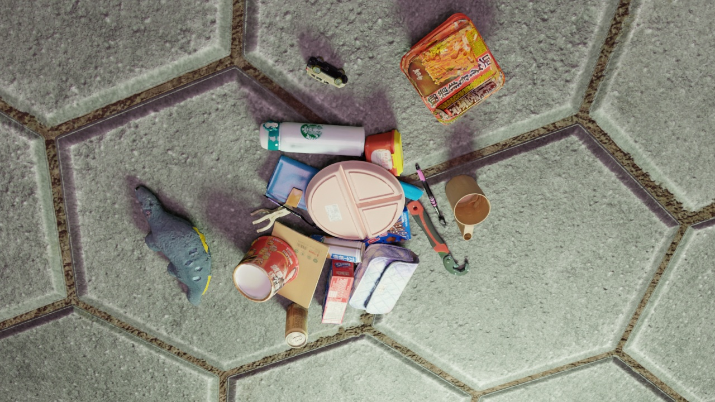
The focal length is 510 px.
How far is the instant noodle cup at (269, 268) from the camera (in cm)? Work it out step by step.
Edge pixels: (286, 242), (247, 298)
Physical size ~ 16.3 cm
Apparent size = sqrt((286 - 247)**2 + (298 - 242)**2) = 68 px
Distance from the camera = focal length * physical size / apparent size = 510 * 16.3 / 68 = 122.2 cm
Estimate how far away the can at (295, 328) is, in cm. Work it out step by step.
Edge pixels: (294, 302), (294, 348)
Physical size ~ 11.8 cm
Apparent size = 348 - 302 = 46 px
Distance from the camera = focal length * physical size / apparent size = 510 * 11.8 / 46 = 130.8 cm
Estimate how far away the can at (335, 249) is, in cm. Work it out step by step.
Edge pixels: (311, 237), (365, 246)
Physical size ~ 13.3 cm
Apparent size = sqrt((365 - 311)**2 + (246 - 237)**2) = 55 px
Distance from the camera = focal length * physical size / apparent size = 510 * 13.3 / 55 = 123.3 cm
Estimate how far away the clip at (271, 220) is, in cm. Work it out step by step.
Edge pixels: (252, 224), (286, 206)
Physical size ~ 9.0 cm
Apparent size = sqrt((286 - 252)**2 + (224 - 206)**2) = 38 px
Distance from the camera = focal length * physical size / apparent size = 510 * 9.0 / 38 = 120.8 cm
